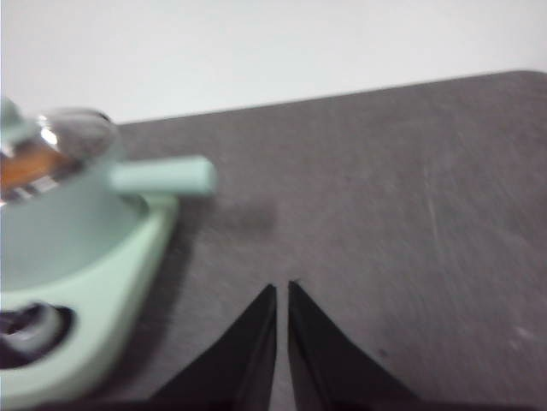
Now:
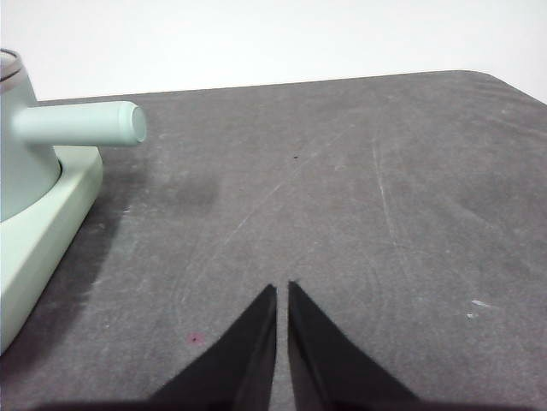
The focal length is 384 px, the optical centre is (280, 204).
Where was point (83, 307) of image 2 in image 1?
[168, 330]
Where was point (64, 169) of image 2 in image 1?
[148, 206]
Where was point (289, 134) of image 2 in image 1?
[341, 154]
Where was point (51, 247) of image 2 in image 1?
[143, 279]
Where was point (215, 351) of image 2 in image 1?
on the gripper
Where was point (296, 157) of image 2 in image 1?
[348, 179]
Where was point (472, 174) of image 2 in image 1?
[525, 194]
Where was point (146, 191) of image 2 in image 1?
[213, 216]
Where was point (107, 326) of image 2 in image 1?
[188, 346]
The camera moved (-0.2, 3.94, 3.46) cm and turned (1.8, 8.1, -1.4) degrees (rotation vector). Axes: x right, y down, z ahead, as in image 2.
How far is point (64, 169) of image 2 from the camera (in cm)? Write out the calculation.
Same point in image 1: (148, 206)
Lens distortion: small
Without the rotation = (148, 206) rotated by (-1.8, -8.1, 1.4) degrees = (83, 214)
Parallax in y = 214 - 169 = 45 px
Pixels from centre = 214 - 204 = 10 px
Depth = (focal length * move down - pixels from centre * move ahead) / parallax = (384 * 3.94 - 10 * 3.46) / 45 = (1512.96 - 34.6) / 45 = 1478.36 / 45 = 32.9 cm
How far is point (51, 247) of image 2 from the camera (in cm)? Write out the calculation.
Same point in image 1: (143, 279)
Lens distortion: small
Without the rotation = (143, 279) rotated by (-1.8, -8.1, 1.4) degrees = (75, 293)
Parallax in y = 293 - 247 = 46 px
Pixels from centre = 293 - 204 = 89 px
Depth = (focal length * move down - pixels from centre * move ahead) / parallax = (384 * 3.94 - 89 * 3.46) / 46 = (1512.96 - 307.94) / 46 = 1205.02 / 46 = 26.2 cm
